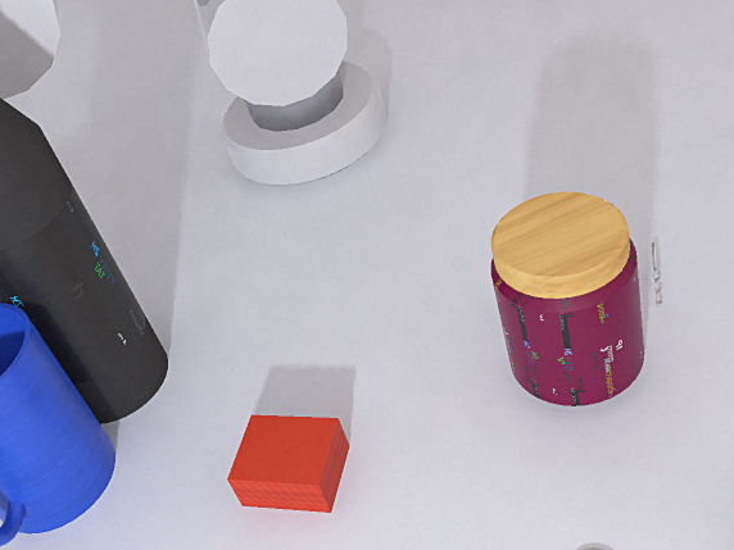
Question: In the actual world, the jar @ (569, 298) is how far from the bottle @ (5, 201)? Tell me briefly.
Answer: Approximately 0.293 metres.

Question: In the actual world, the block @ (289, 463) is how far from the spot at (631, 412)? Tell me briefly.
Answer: Approximately 0.186 metres.

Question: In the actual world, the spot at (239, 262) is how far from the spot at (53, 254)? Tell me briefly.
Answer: Approximately 0.189 metres.

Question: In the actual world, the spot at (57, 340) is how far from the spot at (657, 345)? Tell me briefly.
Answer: Approximately 0.346 metres.

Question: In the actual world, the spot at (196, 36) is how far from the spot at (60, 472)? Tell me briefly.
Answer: Approximately 0.576 metres.

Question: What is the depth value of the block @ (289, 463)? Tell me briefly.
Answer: It's about 0.515 metres away.

